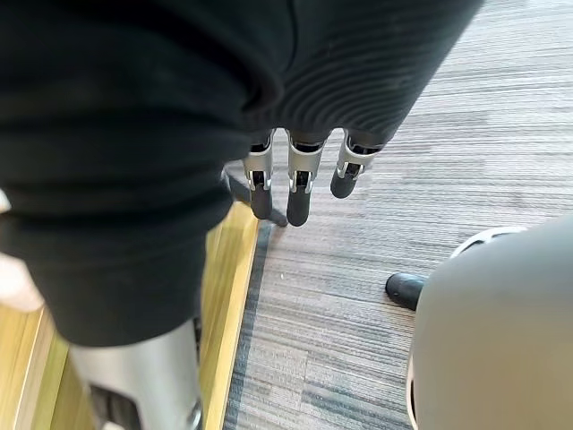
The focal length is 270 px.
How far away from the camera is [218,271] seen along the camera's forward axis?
1.836 ft

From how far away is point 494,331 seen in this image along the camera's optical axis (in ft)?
0.43

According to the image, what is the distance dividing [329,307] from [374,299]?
0.305ft

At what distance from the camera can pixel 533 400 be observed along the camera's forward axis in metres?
0.11

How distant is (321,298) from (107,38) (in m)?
0.59

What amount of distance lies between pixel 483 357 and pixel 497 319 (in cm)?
2.1

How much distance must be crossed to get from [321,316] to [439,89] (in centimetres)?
54.5

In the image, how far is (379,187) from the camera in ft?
1.91

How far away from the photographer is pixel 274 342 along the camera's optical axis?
60.3cm

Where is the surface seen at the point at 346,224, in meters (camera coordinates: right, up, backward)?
(0.146, 0.001, -0.593)

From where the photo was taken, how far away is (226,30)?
3.7 cm

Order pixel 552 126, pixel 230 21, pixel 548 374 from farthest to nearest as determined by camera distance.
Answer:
pixel 552 126 > pixel 548 374 > pixel 230 21

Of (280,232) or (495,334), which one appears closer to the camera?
(495,334)

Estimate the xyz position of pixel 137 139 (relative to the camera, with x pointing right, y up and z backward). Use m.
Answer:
(-0.021, 0.012, -0.039)

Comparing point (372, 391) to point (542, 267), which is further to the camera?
point (372, 391)

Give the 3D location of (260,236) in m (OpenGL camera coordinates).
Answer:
(-0.047, -0.028, -0.669)

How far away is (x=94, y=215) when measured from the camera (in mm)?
44

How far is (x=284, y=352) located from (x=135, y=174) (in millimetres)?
619

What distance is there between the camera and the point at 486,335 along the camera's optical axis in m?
0.14

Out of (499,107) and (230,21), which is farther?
(499,107)

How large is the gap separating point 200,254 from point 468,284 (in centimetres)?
15.5

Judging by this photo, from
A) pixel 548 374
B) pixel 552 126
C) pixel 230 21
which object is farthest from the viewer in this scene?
pixel 552 126

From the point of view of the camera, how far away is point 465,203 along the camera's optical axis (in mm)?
513
